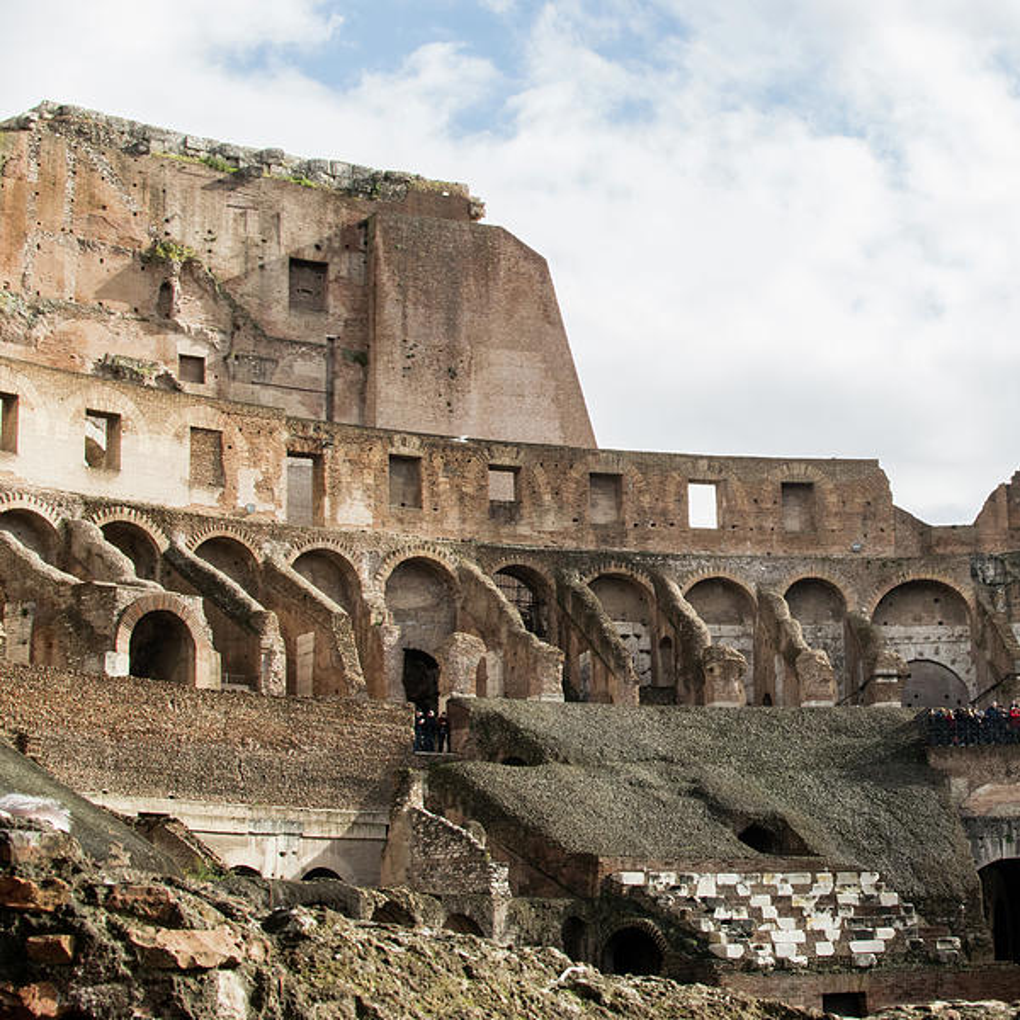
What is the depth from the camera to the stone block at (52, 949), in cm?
1615.6
